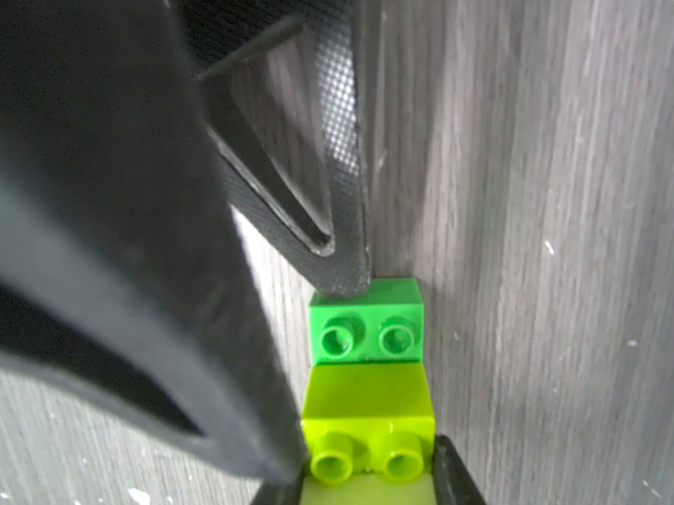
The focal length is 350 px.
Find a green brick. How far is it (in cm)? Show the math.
Location: (369, 329)
Edges: (309, 323), (423, 319)
Size in the image = √((423 − 309)² + (323 − 319)²) = 114 px
Physical size ≈ 3.1 cm
Distance = focal length × physical size ÷ size in the image = 350 × 3.1 ÷ 114 = 9.5 cm
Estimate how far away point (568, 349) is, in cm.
11.5
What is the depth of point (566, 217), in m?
0.104
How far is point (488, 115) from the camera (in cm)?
9.8
